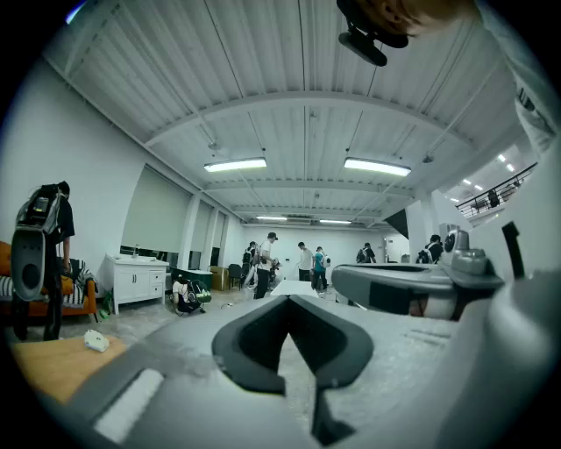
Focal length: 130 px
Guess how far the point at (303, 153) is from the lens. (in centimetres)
208.9 cm

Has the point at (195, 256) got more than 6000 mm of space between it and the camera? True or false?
false

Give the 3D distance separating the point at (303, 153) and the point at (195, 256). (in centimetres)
384.8 cm

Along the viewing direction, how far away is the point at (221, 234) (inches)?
175.5 in

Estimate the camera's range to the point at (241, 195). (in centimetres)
372.8 cm

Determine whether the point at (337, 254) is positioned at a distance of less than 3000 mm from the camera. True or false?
false

